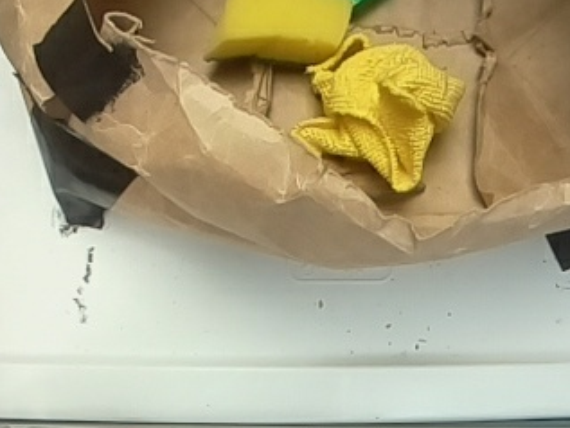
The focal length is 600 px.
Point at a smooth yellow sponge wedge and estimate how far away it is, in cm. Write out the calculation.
Pixel: (277, 17)
Endpoints: (225, 5), (339, 48)
Apparent span = √((339 − 225)² + (48 − 5)²) = 122 px
True span ≈ 5.4 cm
Depth = focal length × true span / apparent span = 600 × 5.4 / 122 = 26.6 cm
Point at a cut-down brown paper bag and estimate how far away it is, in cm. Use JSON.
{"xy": [252, 184], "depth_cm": 16.6}
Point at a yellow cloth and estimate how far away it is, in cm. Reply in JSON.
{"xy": [383, 114], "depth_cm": 23.9}
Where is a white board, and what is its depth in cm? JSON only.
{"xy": [340, 310], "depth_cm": 28.4}
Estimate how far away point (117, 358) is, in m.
0.287
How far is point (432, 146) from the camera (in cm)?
28.4
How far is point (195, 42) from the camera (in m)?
0.289
